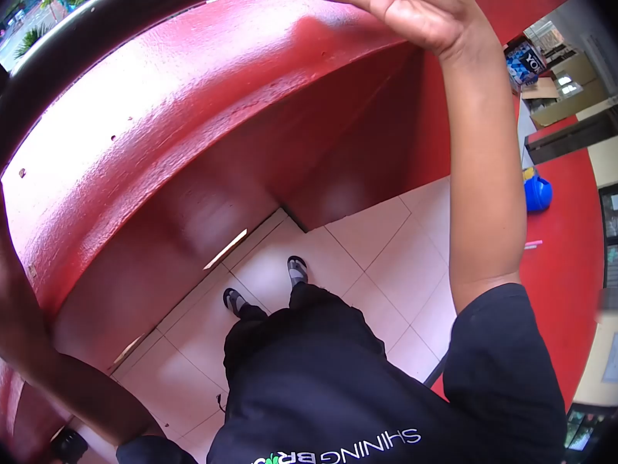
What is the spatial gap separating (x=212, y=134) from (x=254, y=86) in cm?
5.4

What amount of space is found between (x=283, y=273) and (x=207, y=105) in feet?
4.090

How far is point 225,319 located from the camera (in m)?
1.236

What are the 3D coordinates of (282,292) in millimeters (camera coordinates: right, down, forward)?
(-148, 339, 1310)

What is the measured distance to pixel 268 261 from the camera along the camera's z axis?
1.345 meters

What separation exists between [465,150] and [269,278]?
4.116ft

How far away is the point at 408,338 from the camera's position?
1.481 m

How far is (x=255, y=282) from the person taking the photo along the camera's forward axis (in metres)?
1.286

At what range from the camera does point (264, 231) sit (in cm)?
134.5

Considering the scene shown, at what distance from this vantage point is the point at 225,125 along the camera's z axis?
14.3cm

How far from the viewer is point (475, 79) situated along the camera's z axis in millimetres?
115

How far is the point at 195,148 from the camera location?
13.4cm

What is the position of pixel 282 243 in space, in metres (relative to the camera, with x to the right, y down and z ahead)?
(-0.156, 0.066, 1.379)

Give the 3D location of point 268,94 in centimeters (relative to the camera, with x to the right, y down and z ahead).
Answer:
(-3.0, -10.3, 15.6)

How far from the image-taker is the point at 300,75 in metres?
0.165
